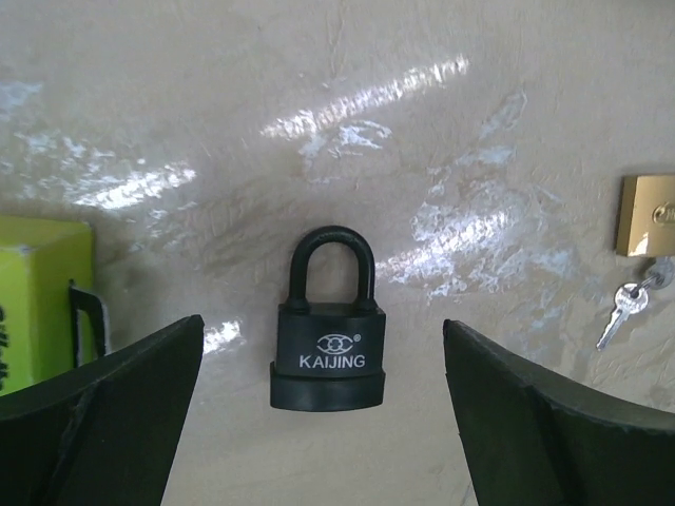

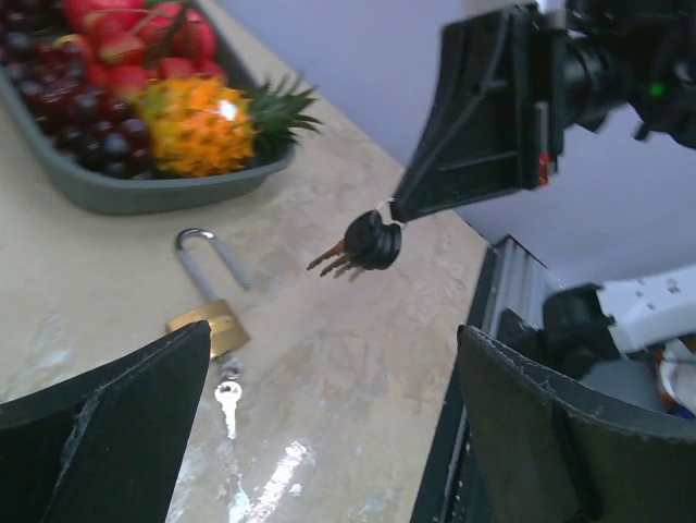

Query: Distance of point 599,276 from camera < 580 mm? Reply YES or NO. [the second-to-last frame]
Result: YES
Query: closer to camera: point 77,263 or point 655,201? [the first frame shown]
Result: Point 77,263 is the nearer one.
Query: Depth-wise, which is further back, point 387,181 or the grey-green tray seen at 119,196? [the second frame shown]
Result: The farther one is point 387,181.
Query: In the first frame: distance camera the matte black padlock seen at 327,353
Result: 194 mm.
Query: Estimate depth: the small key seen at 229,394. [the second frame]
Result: About 349 mm from the camera.
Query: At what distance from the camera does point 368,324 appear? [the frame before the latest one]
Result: I'd estimate 197 mm.
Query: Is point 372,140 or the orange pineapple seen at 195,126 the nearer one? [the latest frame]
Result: the orange pineapple seen at 195,126
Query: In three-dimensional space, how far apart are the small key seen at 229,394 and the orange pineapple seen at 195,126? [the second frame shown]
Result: They're about 233 mm apart.
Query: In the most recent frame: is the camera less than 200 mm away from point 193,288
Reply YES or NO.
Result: NO
